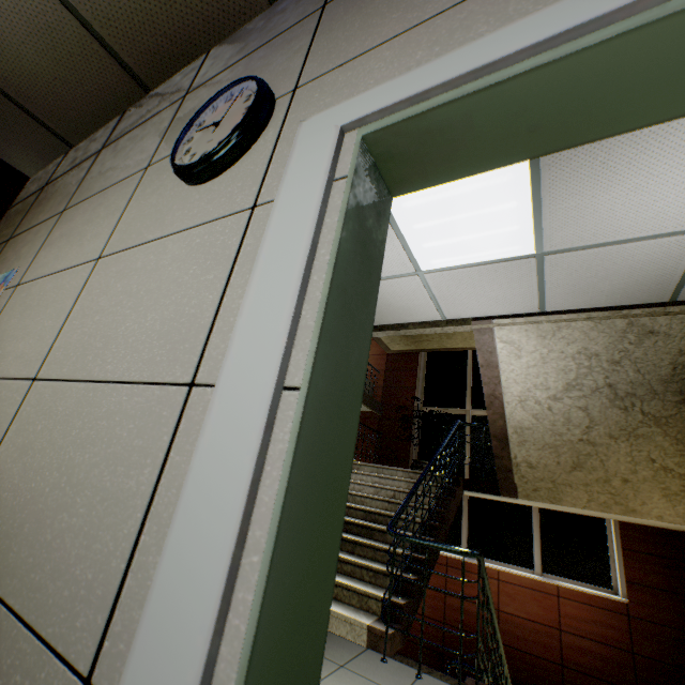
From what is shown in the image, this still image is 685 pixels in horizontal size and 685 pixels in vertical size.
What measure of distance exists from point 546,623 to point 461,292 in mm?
6685

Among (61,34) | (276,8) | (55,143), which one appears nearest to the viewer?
(276,8)

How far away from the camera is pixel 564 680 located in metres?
5.81

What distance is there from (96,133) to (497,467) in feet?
19.0

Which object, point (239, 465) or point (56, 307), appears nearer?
point (239, 465)

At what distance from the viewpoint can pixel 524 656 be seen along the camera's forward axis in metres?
6.15

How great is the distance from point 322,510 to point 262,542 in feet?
0.42

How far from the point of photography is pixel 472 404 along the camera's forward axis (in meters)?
8.55

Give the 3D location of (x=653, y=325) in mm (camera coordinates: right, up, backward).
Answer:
(2908, 155, -3203)

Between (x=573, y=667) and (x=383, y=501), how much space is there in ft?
14.9

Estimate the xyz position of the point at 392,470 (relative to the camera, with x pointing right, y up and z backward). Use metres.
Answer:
(0.91, -2.34, -6.26)

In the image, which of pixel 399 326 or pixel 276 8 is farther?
pixel 399 326

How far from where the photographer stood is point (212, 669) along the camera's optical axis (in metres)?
0.45

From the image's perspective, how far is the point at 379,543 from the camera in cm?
437

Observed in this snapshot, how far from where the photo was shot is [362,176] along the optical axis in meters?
0.79

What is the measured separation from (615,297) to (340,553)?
407cm

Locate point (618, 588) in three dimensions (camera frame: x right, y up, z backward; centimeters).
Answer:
(483, -431, -601)

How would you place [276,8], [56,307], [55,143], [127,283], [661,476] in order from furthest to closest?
[661,476] → [55,143] → [276,8] → [56,307] → [127,283]

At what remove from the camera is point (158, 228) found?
1155mm

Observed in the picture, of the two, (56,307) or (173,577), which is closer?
(173,577)

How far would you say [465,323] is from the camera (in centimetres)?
394

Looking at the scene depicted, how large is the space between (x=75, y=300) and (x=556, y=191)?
270 centimetres

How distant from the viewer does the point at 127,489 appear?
683 mm
